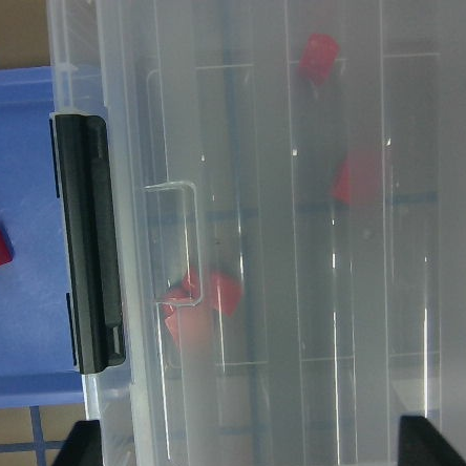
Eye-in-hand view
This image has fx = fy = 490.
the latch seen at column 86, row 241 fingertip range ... 19.7 centimeters.
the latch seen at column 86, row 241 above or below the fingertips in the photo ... Above.
